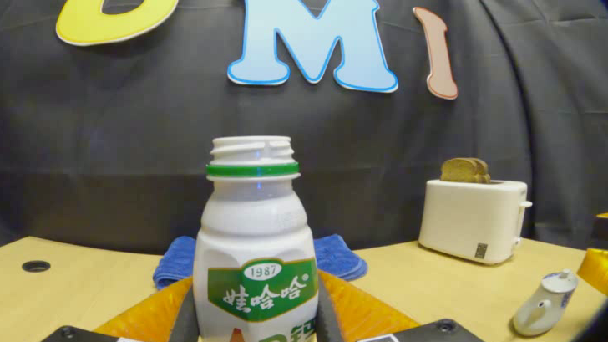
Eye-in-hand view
**Question:** Could you figure out which of the point at column 122, row 165 and the upright bottle located at column 256, row 271 is farther away?
**Answer:** The point at column 122, row 165.

**Question:** Please report the distance between the lens and the point at column 379, row 104. Report lengths in mm.
**Answer:** 562 mm.

**Question:** distance camera the point at column 401, row 239
Report lengths in mm.
**Answer:** 622 mm.

**Question:** The point at column 77, row 131 closer than the point at column 382, row 5? (Y/N)
**Answer:** Y.

**Question:** which is deeper the point at column 343, row 60 or the point at column 124, row 31
**Answer:** The point at column 343, row 60.

